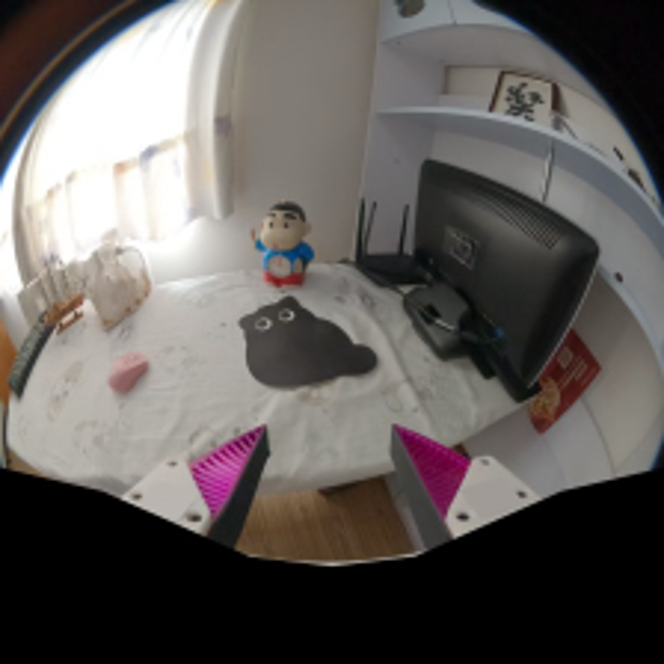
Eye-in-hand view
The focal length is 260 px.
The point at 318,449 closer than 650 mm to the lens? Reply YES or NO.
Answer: YES.
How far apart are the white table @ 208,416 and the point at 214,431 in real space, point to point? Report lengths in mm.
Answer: 32 mm.
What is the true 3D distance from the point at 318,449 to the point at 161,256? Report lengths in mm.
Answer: 898 mm.
